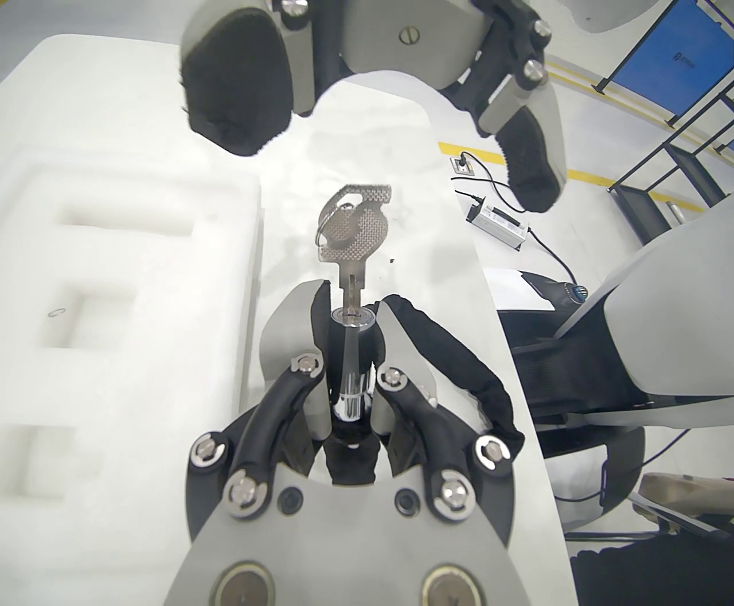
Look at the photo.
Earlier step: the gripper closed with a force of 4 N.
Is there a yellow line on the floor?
Yes, a yellow line runs along the floor.
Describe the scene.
A gripper holds a shiny metal cylinder with a key in it above a white table, and another gripper is open at the top of the view. A white tray with rectangular recesses sits on the left. On the right are a pale floor with a yellow line, some cables and a blue panel.
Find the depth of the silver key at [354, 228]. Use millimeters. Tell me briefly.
Seen from the camera, the silver key at [354, 228] lies at a depth of 95 mm.
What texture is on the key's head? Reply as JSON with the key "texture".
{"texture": "small raised bumps in a grid-like pattern"}
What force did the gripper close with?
The gripper closed with a force of 4 N.
